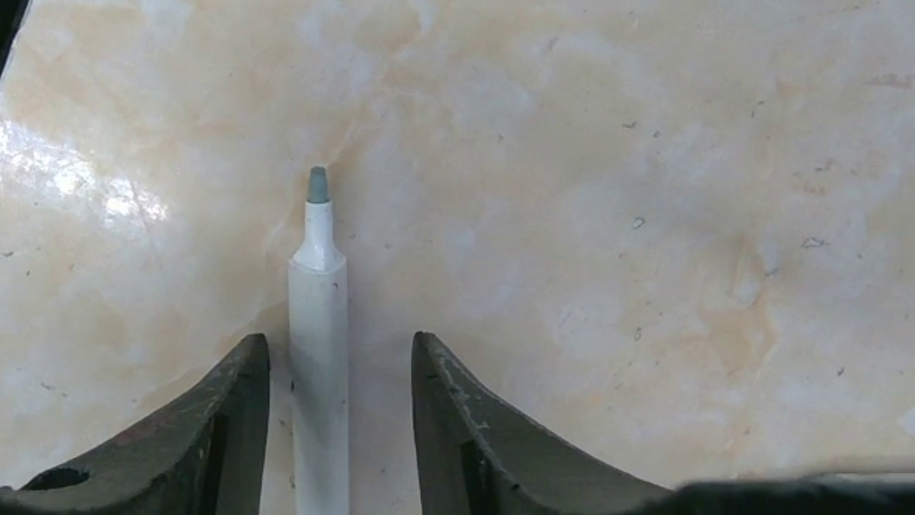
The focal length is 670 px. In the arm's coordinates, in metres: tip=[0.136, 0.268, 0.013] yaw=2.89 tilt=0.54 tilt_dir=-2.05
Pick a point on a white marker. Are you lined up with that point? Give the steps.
White marker: pixel (316, 275)
Going straight down, the gripper lands at: (341, 344)
Gap right in the image ~ -0.005 m
Gap up in the image ~ 0.017 m
Image right, in the arm's axes = (cos(yaw), sin(yaw)) = (cos(2.89), sin(2.89)) = (-0.969, 0.249)
Image up, in the arm's axes = (-sin(yaw), cos(yaw)) = (-0.249, -0.969)
Move = gap right * image right + gap up * image up = -0.005 * (-0.969, 0.249) + 0.017 * (-0.249, -0.969) = (0.001, -0.018) m
Target = tip + move = (0.136, 0.268) + (0.001, -0.018) = (0.137, 0.250) m
Length of the move = sqrt(0.001**2 + (-0.018)**2) = 0.018 m
Lined up (within 0.02 m)? 0.018 < 0.02, so yes
